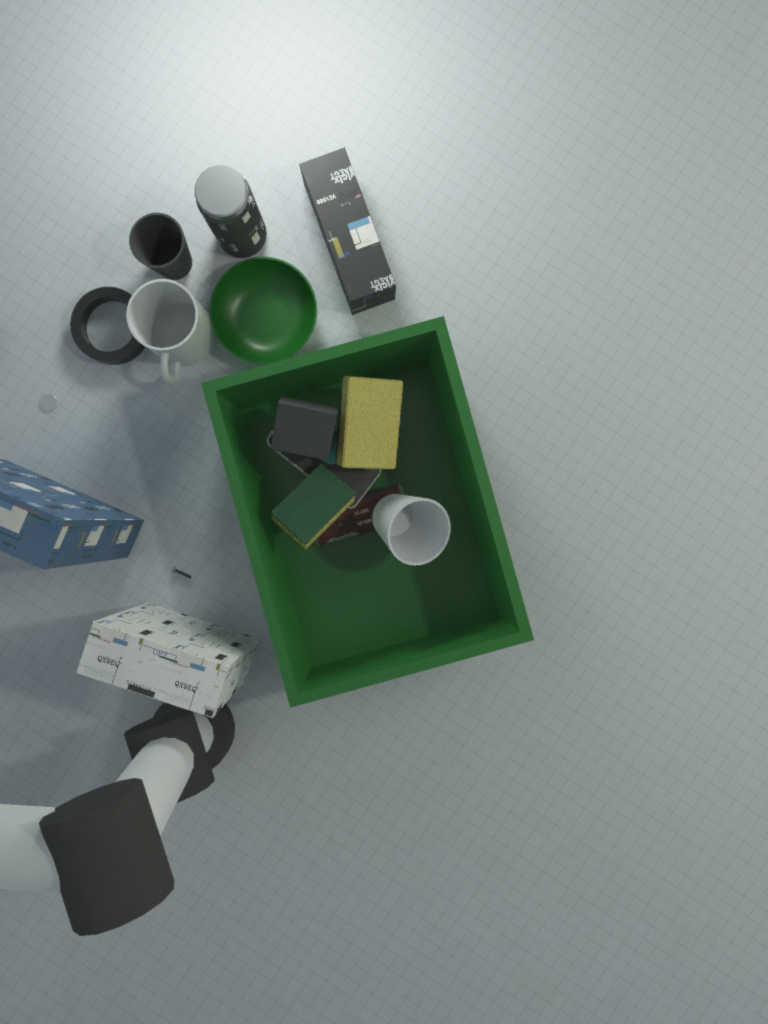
Is the camera closer to the surface at (x=164, y=910) than to the box located at (x=168, y=657)? (yes/no) no
Depth of the surface at (x=423, y=751) from the viewer in cm? Number only. 110.1
Estimate how far from the lens the sponge located at (x=368, y=422) is. (in cm) Number only. 96.6
How far does the sponge located at (x=368, y=422) sit from the box located at (x=168, y=657) in cm? Number only. 36.3
